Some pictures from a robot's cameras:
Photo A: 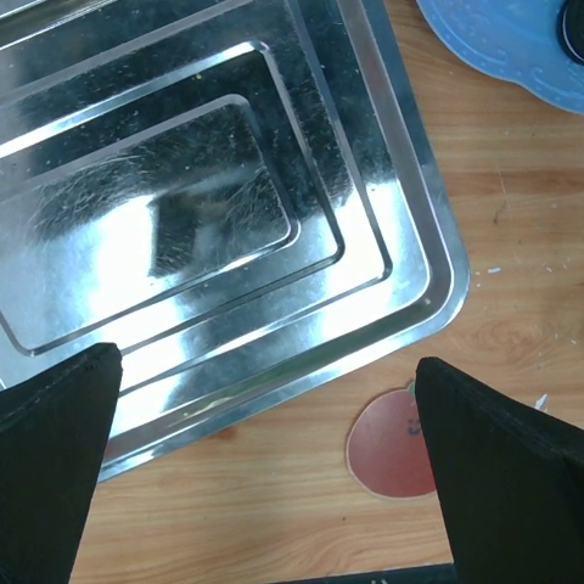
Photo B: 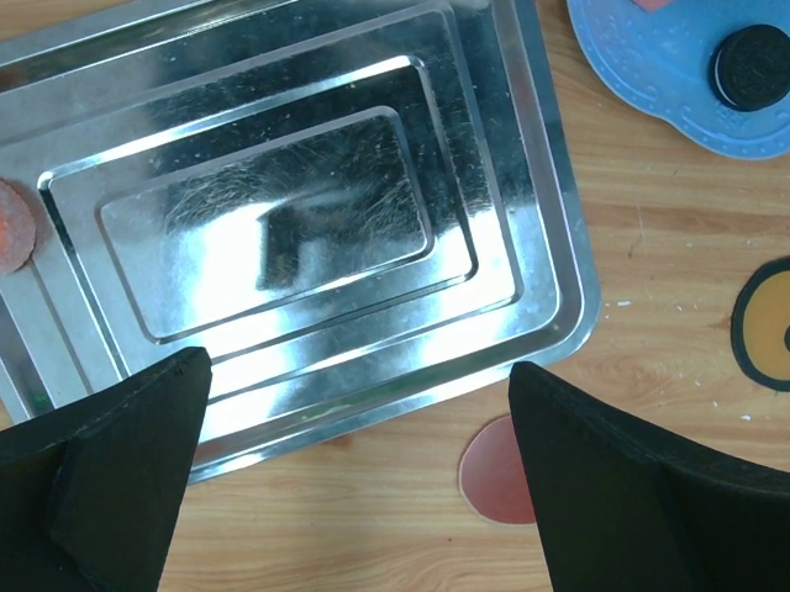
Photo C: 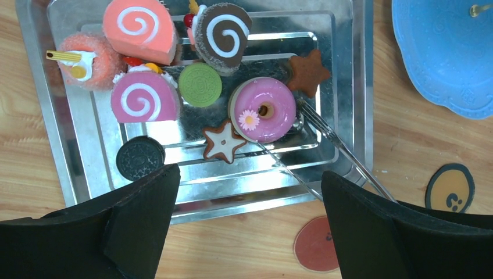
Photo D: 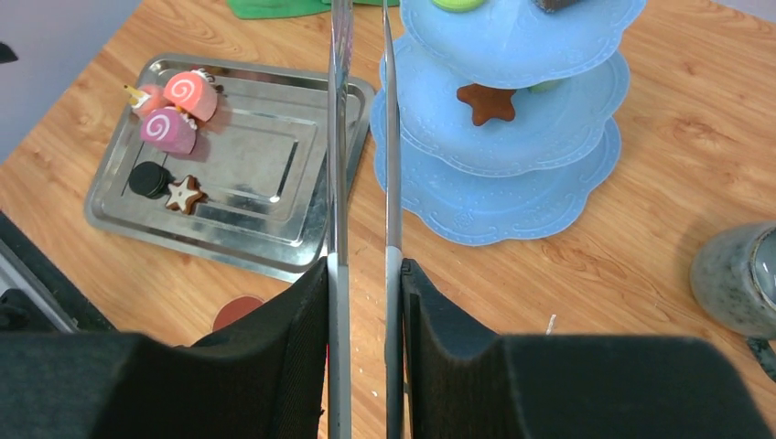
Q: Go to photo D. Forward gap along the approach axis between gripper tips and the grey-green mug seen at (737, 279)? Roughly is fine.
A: The grey-green mug seen at (737, 279) is 0.08 metres ahead.
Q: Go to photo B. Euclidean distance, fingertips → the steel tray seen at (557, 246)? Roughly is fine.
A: approx 0.21 metres
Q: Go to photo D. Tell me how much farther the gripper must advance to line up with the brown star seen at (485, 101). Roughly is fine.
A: 0.20 metres in the pointing direction.
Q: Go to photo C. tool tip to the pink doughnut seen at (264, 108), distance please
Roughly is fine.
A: I'd put it at 0.11 metres.
